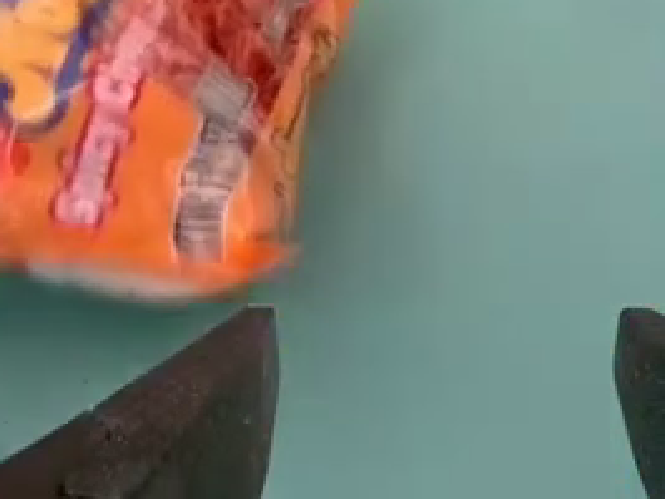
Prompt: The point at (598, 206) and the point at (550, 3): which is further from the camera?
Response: point at (550, 3)

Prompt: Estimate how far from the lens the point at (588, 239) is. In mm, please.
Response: 231

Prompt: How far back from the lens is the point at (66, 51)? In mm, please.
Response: 175

